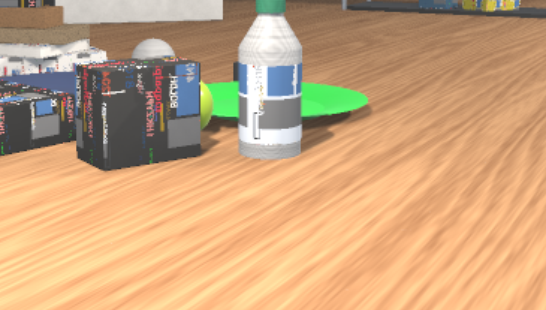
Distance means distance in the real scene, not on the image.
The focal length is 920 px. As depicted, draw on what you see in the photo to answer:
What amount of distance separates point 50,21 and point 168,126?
649 mm

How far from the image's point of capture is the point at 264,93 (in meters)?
0.911

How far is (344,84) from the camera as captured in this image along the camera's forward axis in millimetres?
1375

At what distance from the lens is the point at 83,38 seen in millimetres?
1514

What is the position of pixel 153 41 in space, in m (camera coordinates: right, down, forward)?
(-0.179, -0.169, 1.355)

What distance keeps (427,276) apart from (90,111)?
40.1cm

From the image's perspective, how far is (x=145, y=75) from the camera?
880mm

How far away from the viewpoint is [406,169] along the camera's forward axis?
0.892 m

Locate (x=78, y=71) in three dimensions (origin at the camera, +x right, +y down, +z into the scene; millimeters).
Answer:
(-192, -82, 894)

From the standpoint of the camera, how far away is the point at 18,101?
3.114 feet

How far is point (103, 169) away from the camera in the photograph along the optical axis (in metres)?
0.875

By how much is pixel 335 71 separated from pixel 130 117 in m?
0.678

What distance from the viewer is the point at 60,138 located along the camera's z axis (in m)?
0.983

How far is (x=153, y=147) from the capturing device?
90.2cm

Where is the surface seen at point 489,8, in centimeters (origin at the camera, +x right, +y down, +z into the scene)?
(59.5, -40.2, 250.7)
